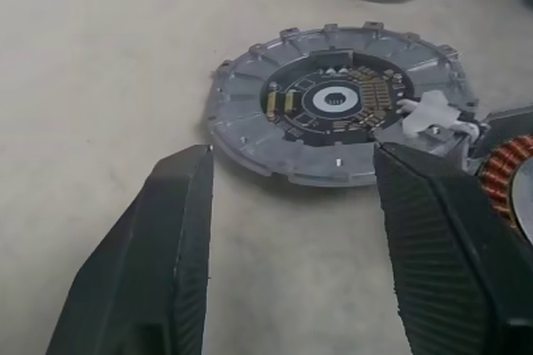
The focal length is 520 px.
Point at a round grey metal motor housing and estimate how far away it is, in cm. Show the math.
Location: (299, 109)
Edges: (208, 110), (475, 100)
Span in the image = sqrt((475 - 208)^2 + (110 - 100)^2) = 267 px
Physical span ≈ 7.9 cm
Depth = focal length * physical span / span in the image = 520 * 7.9 / 267 = 15.4 cm
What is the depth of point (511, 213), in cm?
12.5
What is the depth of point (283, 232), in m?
0.141
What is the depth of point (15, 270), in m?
0.127
